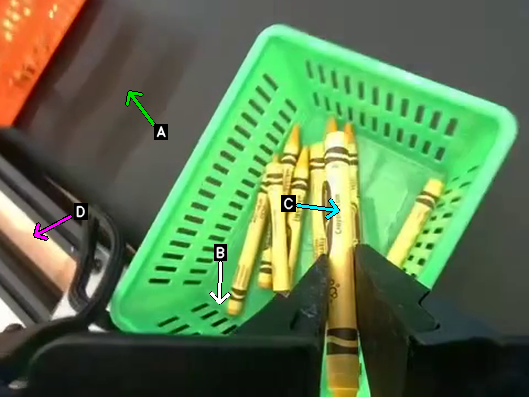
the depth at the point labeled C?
The picture puts the point labeled C at a depth of 110 mm.
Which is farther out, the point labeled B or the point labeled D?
Of the pair the point labeled B and the point labeled D, the one farther out is the point labeled D.
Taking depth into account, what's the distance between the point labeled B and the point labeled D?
A string stretched from the point labeled B to the point labeled D would measure 137 mm.
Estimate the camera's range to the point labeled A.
Seen from the camera, the point labeled A lies at a depth of 256 mm.
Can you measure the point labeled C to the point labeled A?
The point labeled C and the point labeled A are 202 mm apart.
